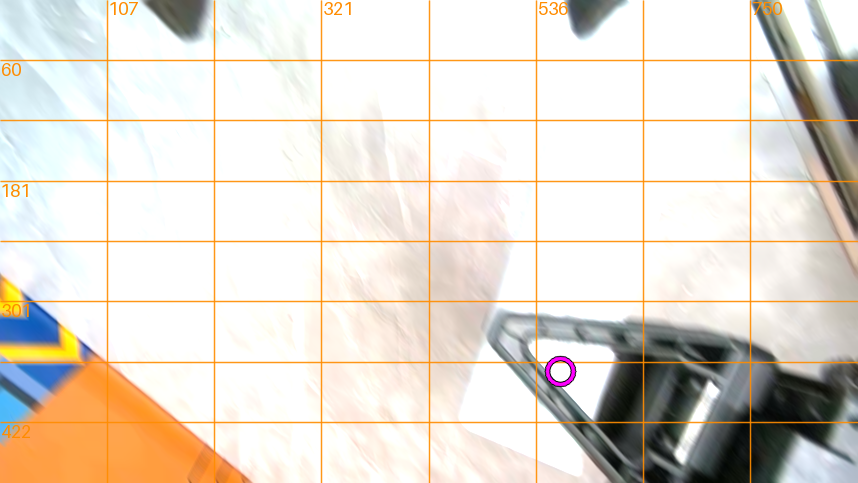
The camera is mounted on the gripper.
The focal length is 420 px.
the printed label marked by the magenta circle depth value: 17 cm
